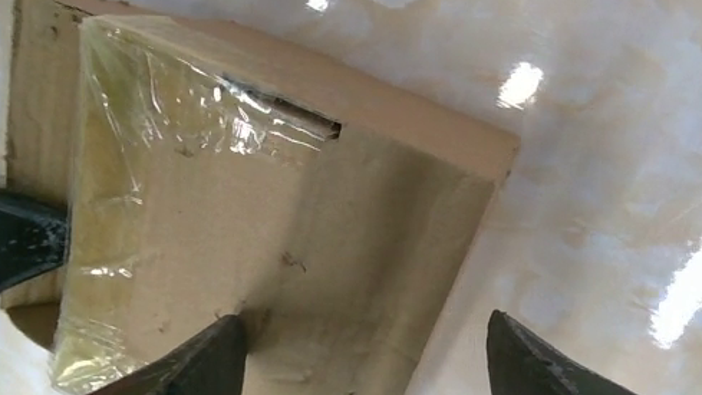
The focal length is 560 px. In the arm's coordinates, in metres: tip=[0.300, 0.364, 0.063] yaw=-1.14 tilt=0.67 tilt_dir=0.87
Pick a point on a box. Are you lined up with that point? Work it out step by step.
Box: at (333, 239)
Where the gripper would land if lowered straight down: (369, 326)
Gap right in the picture ≈ -0.004 m
Gap up in the picture ≈ 0.027 m
Picture right, in the arm's axes = (cos(yaw), sin(yaw)) = (cos(-1.14), sin(-1.14)) = (0.418, -0.909)
Picture up, in the arm's axes = (-sin(yaw), cos(yaw)) = (0.909, 0.418)
Move = gap right × picture right + gap up × picture up = -0.004 × (0.418, -0.909) + 0.027 × (0.909, 0.418) = (0.023, 0.015) m
New position = tip + move = (0.300, 0.364) + (0.023, 0.015) = (0.323, 0.379) m
Distance to move = √(0.023² + 0.015²) = 0.027 m
Lined up (within 0.02 m)? 0.027 ≥ 0.02, so no
